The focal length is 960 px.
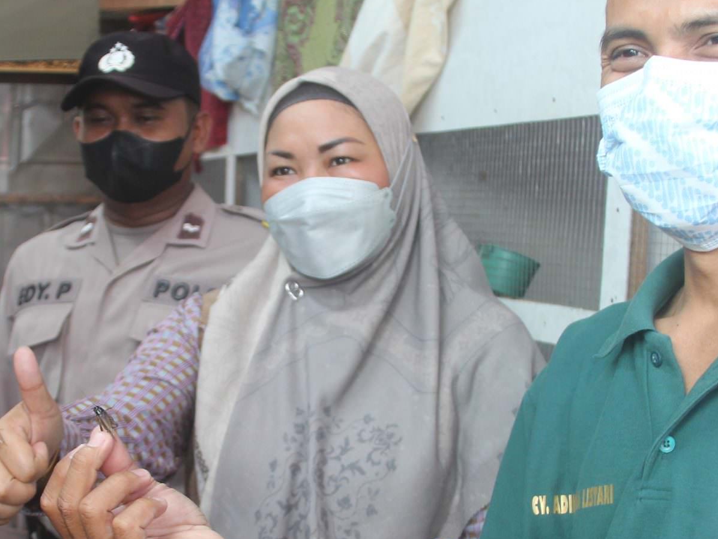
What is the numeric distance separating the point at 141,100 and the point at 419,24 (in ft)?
2.65

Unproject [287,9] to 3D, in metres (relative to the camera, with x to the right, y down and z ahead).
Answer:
(-0.28, -1.00, 3.65)

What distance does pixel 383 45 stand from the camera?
2766 mm

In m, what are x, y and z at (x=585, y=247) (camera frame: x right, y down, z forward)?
(0.50, -0.05, 2.17)

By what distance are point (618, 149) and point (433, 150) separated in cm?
174

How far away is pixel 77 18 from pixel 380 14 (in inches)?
87.4

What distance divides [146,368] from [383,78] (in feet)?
4.67

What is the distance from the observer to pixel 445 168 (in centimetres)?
273

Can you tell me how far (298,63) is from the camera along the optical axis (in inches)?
139

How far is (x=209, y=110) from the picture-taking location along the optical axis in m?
4.58

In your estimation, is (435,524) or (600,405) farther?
(435,524)

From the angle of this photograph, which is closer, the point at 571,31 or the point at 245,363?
the point at 245,363

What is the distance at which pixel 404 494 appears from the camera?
4.99 feet

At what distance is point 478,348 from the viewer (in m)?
1.58

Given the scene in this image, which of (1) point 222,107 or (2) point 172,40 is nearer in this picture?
(2) point 172,40

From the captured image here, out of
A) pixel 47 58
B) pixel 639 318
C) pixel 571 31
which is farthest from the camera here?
pixel 47 58

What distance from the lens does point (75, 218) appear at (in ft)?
8.55

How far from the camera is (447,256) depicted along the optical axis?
1.73m

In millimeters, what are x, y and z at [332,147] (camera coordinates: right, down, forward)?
(-46, -209, 1640)

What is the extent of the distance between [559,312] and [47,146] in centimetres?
561

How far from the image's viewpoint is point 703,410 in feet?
3.08

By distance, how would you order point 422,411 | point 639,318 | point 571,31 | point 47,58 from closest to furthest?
point 639,318 → point 422,411 → point 571,31 → point 47,58

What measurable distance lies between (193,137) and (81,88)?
1.04 ft
